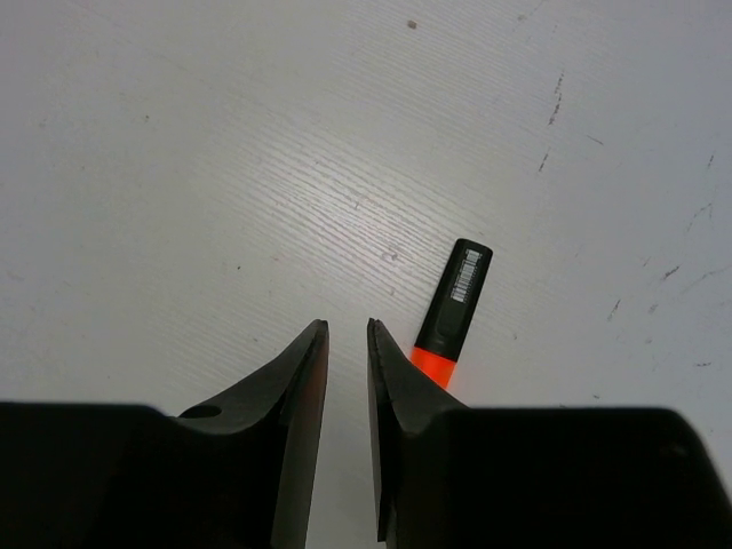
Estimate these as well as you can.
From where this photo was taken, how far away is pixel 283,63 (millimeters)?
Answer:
about 298 mm
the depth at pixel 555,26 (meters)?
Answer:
about 0.299 m
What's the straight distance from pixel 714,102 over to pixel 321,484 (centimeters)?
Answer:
about 35.5 cm
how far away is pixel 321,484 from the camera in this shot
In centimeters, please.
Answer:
about 27.5 cm
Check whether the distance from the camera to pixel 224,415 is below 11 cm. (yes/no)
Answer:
yes
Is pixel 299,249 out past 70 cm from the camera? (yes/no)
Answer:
no
